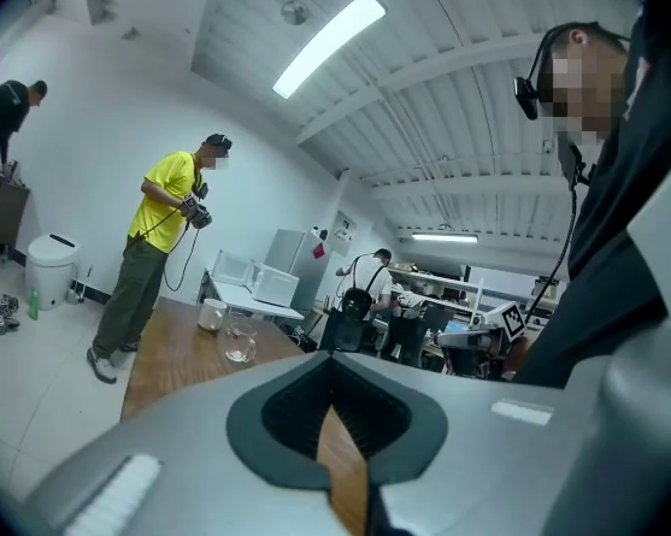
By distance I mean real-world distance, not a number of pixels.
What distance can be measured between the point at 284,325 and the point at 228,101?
265.9 centimetres

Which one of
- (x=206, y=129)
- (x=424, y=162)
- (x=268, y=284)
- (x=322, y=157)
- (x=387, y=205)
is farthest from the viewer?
(x=387, y=205)

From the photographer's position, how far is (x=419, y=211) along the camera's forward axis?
10.285ft

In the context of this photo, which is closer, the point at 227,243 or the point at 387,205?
the point at 227,243

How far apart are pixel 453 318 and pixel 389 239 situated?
6.840 ft

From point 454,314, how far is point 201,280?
3.627 meters

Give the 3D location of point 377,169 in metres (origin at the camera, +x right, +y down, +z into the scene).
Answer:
(0.649, -1.490, 2.489)

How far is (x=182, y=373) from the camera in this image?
0.313 metres

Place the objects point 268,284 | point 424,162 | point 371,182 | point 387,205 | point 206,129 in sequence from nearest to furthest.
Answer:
point 268,284, point 206,129, point 424,162, point 371,182, point 387,205

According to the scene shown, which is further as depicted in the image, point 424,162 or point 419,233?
point 419,233

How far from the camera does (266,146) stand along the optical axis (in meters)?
1.919

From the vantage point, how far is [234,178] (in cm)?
176.5

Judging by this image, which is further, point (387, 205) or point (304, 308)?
point (387, 205)

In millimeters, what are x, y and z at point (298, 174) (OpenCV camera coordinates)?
(-510, -1298, 2279)

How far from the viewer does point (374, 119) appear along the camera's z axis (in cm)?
165.7

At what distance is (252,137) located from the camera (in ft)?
5.833

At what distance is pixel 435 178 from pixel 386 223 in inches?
63.63

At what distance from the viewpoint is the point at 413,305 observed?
1868 millimetres

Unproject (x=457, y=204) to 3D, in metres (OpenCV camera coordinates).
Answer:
(1.953, -1.000, 2.500)

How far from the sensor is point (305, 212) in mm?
2453

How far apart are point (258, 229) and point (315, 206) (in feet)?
2.977

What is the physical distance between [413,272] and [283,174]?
2943mm

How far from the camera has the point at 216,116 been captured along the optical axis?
56.34 inches
